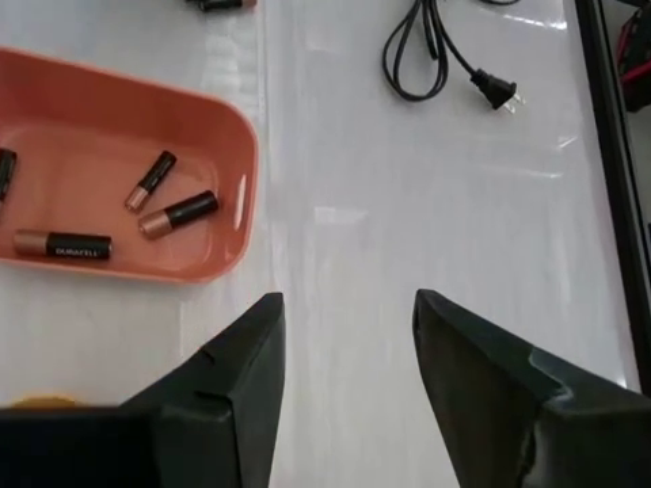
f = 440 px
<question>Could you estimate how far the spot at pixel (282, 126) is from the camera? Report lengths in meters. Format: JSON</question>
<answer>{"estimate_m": 0.318}</answer>
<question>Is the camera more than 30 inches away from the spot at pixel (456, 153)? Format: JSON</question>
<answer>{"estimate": false}</answer>
